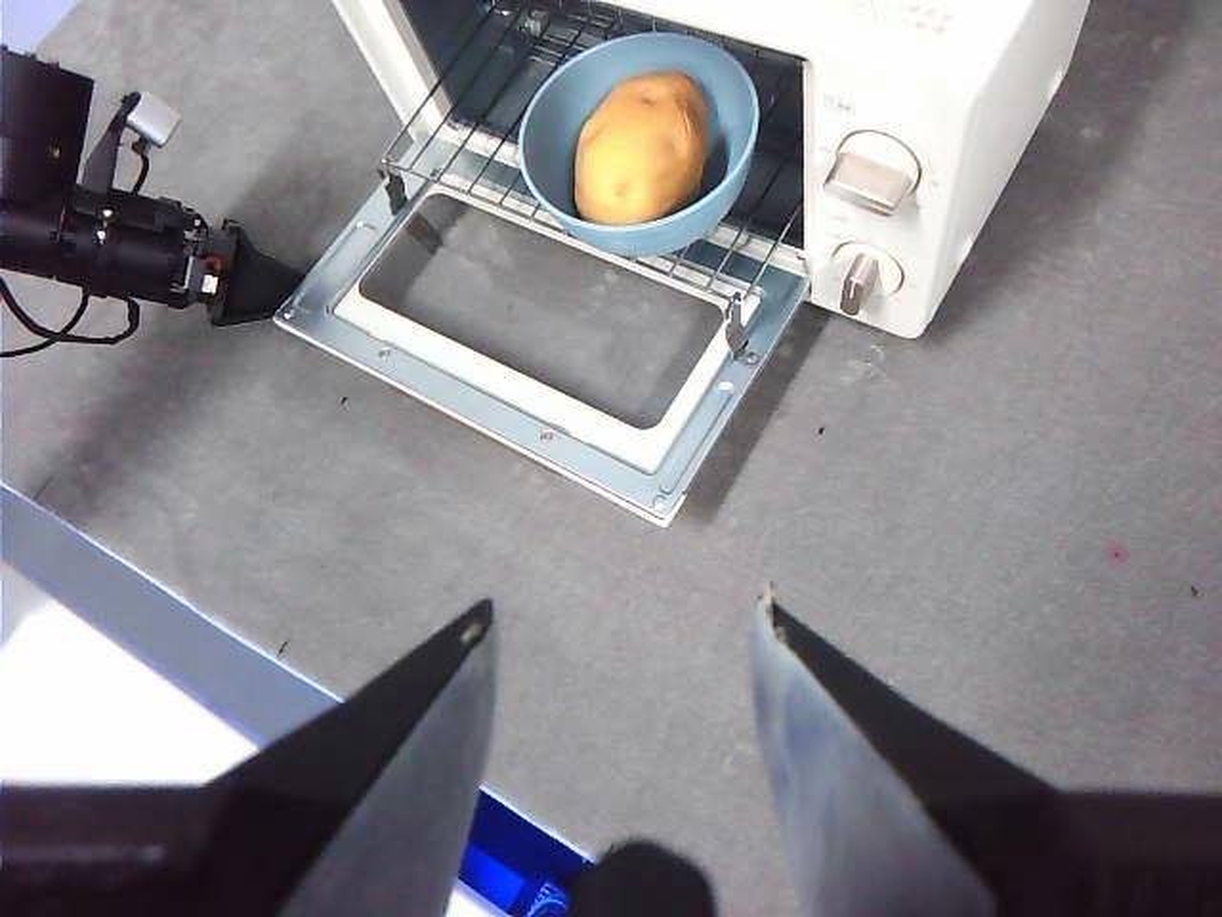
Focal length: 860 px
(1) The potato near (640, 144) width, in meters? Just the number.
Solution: 0.064
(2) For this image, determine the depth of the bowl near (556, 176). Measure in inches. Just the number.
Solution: 18.1
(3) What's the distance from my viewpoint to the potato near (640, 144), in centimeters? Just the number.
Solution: 41.3
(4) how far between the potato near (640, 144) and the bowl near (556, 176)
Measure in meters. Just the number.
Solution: 0.064
